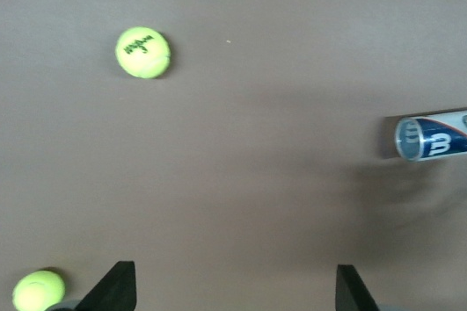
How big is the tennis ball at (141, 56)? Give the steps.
Real size ≈ 6.6 cm
Endpoints: (132, 75), (154, 31)
Apparent size = √((154 - 132)² + (75 - 31)²) = 49 px
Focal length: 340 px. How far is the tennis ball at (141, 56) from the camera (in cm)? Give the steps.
Distance = focal length × real size / apparent size = 340 × 6.6 / 49 = 45.8 cm
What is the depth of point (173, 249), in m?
0.60
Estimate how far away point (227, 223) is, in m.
0.60
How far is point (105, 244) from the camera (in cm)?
57.6
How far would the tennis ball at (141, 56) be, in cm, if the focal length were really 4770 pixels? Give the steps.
Distance = focal length × real size / apparent size = 4770 × 6.6 / 49 = 642.5 cm
